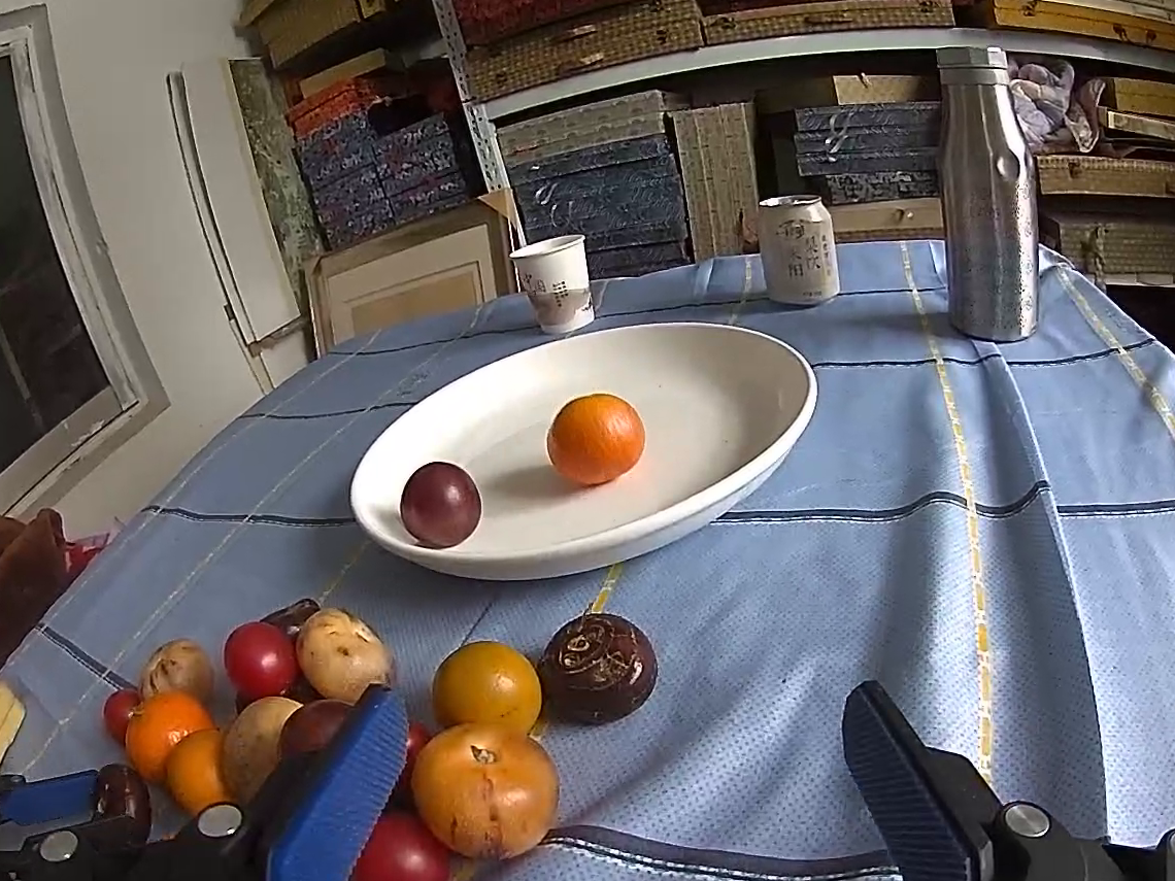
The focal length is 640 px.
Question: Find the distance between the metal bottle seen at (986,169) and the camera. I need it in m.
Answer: 0.324 meters

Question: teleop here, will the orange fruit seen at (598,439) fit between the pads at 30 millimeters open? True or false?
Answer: False

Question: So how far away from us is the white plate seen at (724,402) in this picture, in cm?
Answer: 37.0 centimeters

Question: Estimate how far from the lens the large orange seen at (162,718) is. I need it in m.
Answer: 0.206 meters

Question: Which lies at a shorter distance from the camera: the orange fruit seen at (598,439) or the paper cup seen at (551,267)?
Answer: The orange fruit

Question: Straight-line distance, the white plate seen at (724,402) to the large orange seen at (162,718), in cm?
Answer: 33.9 centimeters

